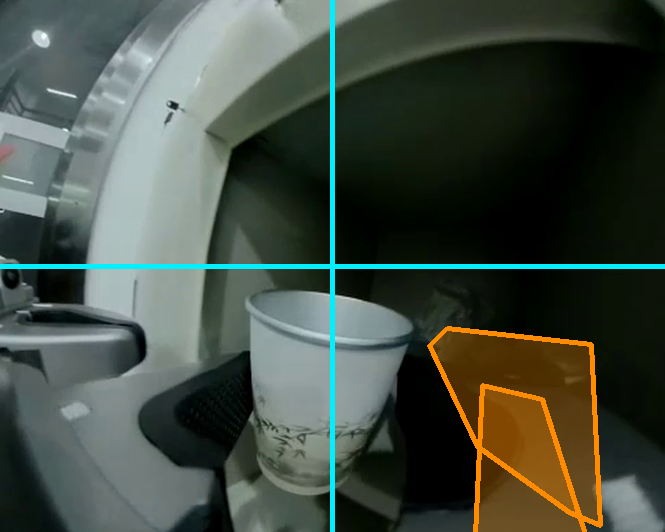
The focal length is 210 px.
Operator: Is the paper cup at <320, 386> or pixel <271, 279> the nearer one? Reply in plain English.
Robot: The nearer one is the paper cup at <320, 386>.
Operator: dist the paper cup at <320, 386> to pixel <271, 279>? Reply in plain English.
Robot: Around 19.0 centimeters.
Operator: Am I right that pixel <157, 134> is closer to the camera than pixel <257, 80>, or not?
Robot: No.
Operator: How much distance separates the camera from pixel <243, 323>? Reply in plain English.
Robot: 20.7 centimeters, roughly.
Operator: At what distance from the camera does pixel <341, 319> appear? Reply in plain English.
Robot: Somewhere near 9.8 centimeters.
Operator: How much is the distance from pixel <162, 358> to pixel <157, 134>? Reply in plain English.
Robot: They're about 47.0 centimeters apart.
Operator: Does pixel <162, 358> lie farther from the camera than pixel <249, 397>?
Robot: Yes.
